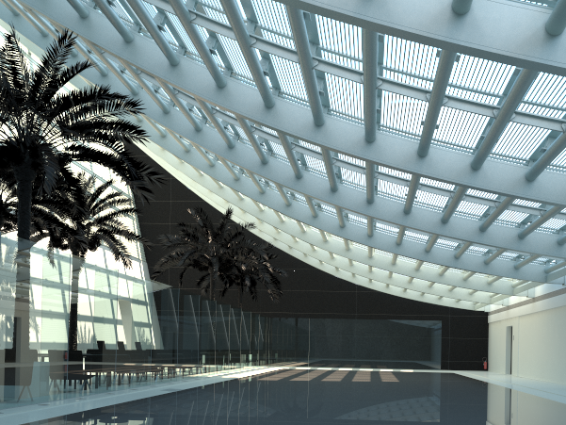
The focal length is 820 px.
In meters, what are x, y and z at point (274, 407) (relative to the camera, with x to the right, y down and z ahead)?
(-0.15, 3.44, 14.24)

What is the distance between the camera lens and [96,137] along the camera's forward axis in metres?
15.8

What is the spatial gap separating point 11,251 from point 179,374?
1147cm

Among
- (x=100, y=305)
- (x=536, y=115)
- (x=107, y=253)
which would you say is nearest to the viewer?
(x=536, y=115)

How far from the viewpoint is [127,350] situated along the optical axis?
18441 millimetres

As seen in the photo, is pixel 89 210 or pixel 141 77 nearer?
pixel 141 77

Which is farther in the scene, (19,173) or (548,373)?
(548,373)

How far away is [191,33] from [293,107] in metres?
2.88

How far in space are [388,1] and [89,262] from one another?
9339 mm

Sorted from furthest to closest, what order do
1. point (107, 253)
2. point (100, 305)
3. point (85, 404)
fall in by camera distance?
point (107, 253), point (100, 305), point (85, 404)

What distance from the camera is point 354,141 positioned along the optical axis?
48.8 ft

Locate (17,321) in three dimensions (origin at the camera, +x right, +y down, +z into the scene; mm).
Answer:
(-4136, 1704, 12770)

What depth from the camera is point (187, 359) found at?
24469 mm

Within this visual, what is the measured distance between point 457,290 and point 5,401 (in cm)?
2871

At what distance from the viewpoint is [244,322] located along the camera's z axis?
116 ft

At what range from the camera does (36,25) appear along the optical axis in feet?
71.4

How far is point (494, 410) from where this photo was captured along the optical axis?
576 inches

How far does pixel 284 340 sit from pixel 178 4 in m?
33.5

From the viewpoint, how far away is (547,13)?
858cm

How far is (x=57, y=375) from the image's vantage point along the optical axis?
14.3 m

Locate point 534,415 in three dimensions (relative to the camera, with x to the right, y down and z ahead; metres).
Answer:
(4.33, 3.46, 13.69)

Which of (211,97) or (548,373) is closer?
(211,97)

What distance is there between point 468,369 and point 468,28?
37592 mm
